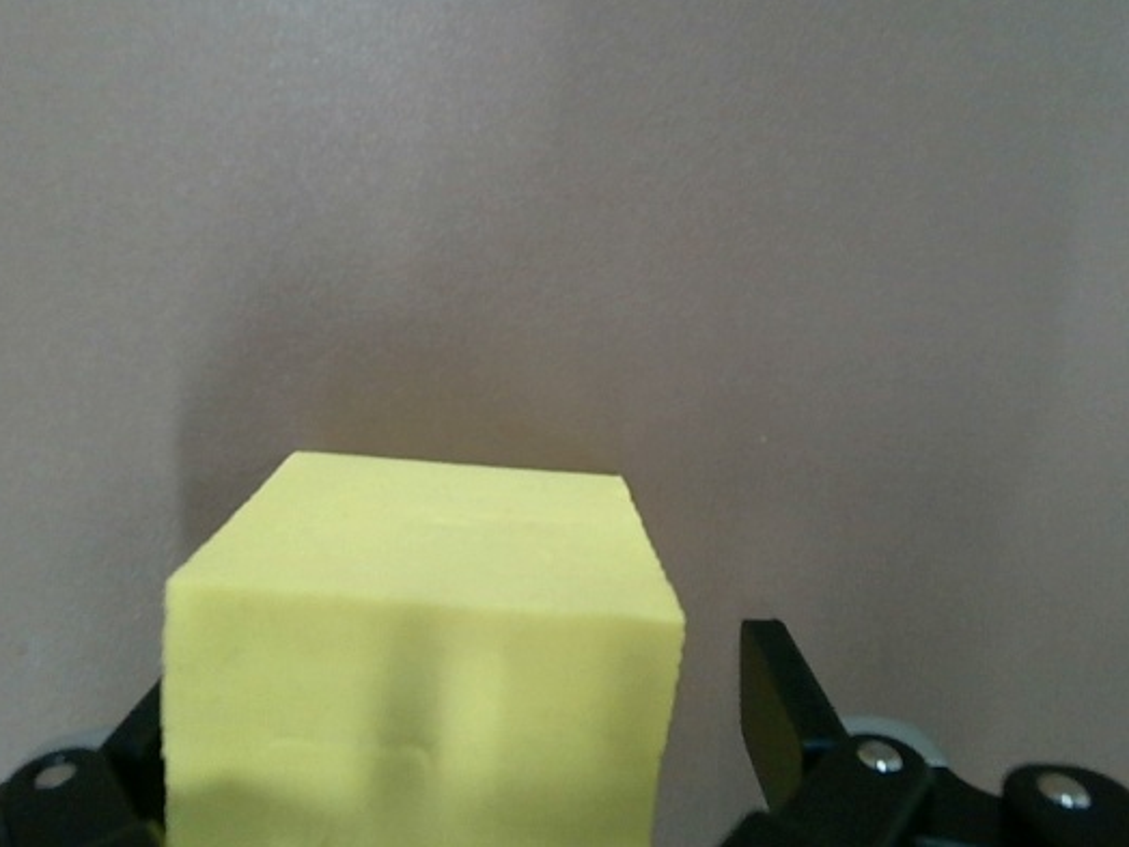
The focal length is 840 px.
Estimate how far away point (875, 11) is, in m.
0.153
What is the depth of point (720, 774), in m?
0.171
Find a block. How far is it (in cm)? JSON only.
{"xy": [423, 654], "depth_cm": 9.8}
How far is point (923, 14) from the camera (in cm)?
15.3
